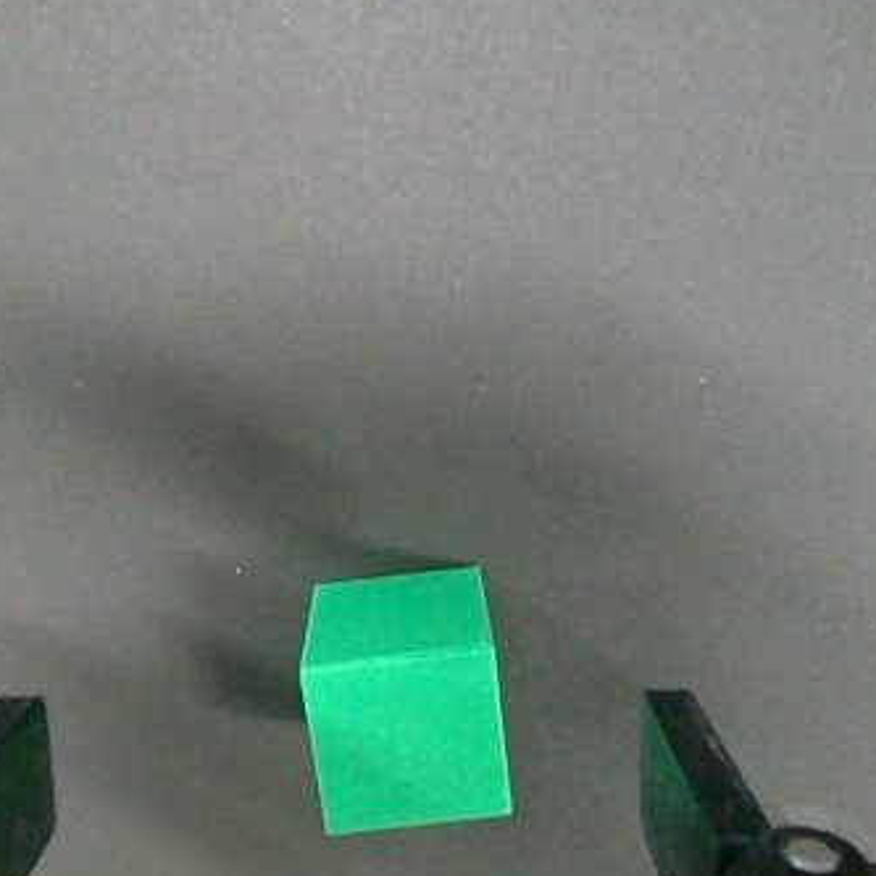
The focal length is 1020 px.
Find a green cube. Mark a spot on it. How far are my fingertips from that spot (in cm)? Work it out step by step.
Where the fingertips would meet: pixel (349, 762), depth ≈ 16.4 cm
Green cube: pixel (401, 661), depth ≈ 17.4 cm
Ahead = object depth - fingertip depth = 17.4 - 16.4 = 1.0 cm
Right of the fingertips ≈ 0.8 cm
Down from the fingertips ≈ -1.4 cm
Total distance = sqrt(ahead^2 + right^2 + down^2) = sqrt(1.0^2 + 0.8^2 + (-1.4)^2) = 1.9 cm
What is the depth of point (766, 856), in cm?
10.7
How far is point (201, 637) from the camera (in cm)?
21.1
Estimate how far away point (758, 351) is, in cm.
19.9
